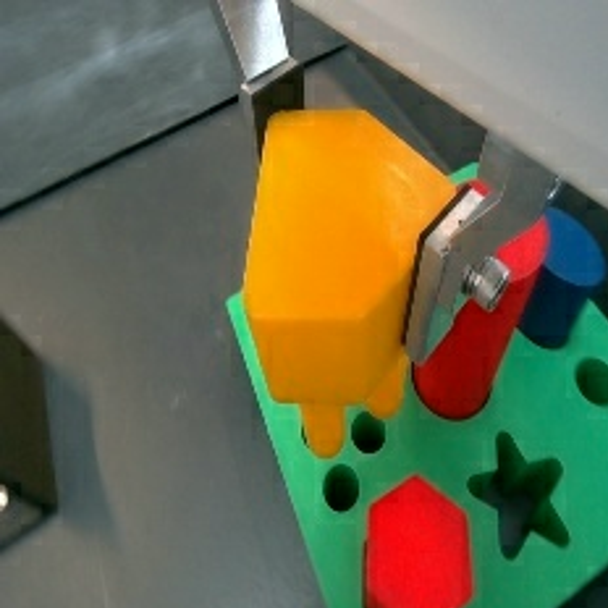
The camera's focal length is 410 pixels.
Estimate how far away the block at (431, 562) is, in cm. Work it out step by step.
True size ≈ 4.5 cm
Endpoints: (365, 562), (470, 562)
Apparent size = 470 − 365 = 105 px
Depth = focal length × true size / apparent size = 410 × 4.5 / 105 = 17.6 cm
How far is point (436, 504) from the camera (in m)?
0.184
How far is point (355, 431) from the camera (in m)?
0.267
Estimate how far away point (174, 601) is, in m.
0.270
